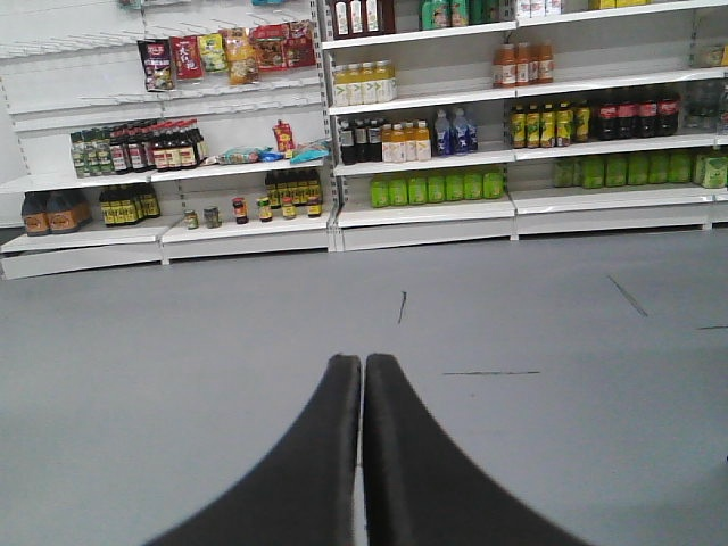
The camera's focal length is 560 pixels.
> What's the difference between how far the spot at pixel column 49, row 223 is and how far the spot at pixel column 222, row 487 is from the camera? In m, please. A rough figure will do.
Estimated 1.7 m.
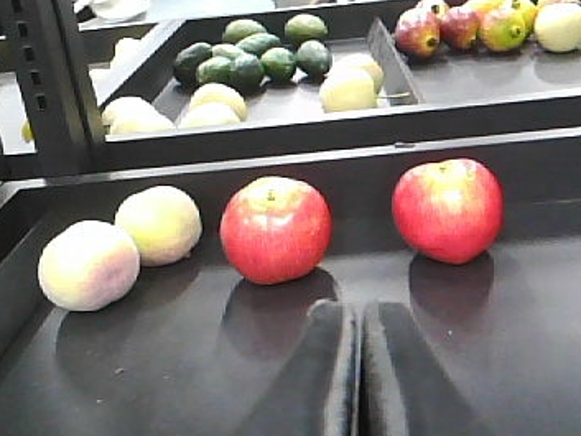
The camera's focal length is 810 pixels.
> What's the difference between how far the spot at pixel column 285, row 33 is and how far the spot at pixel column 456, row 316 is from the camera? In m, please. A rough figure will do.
Estimated 0.9 m.
